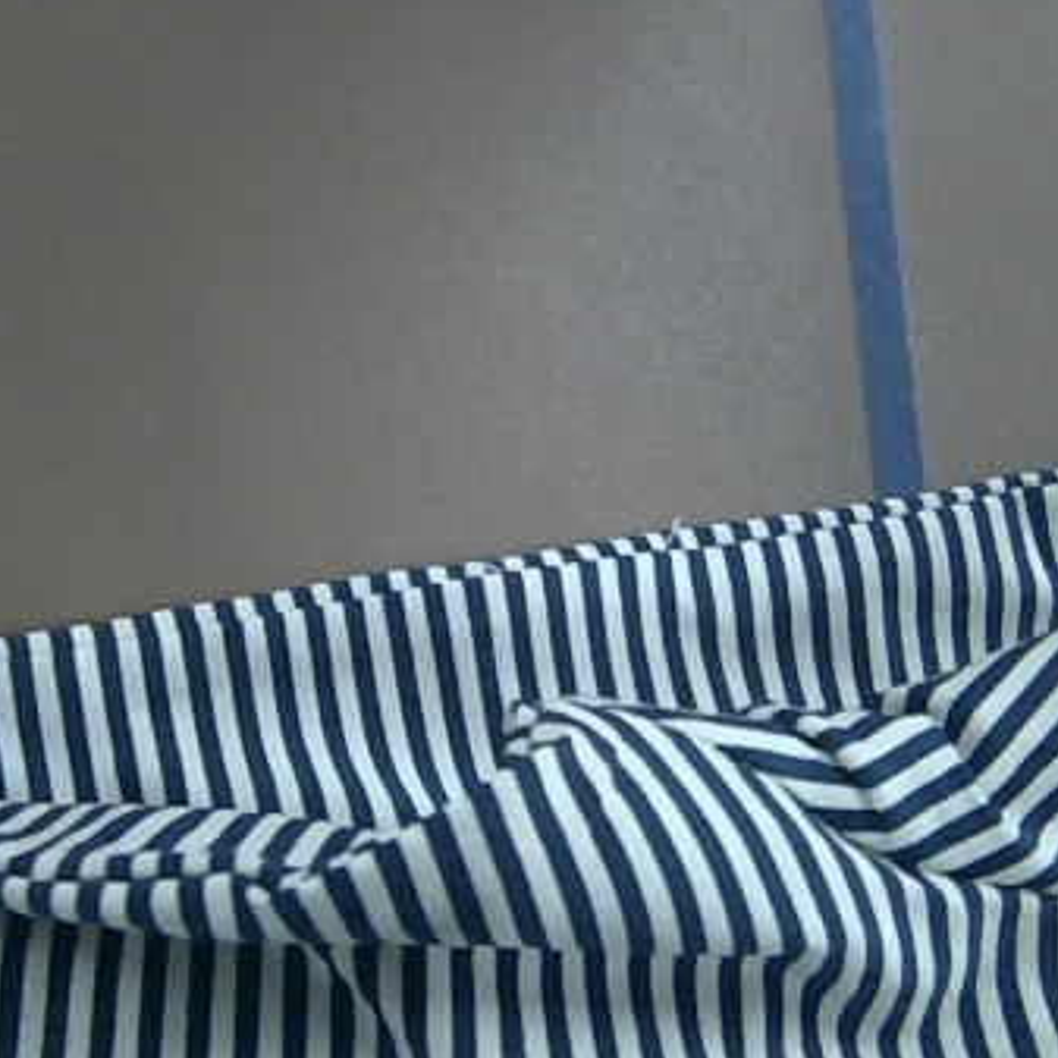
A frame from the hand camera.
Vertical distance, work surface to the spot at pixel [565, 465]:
0.0 centimetres.
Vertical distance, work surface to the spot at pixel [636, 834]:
2.3 centimetres.
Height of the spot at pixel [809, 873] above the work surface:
1.8 centimetres.
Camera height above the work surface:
22.3 centimetres.
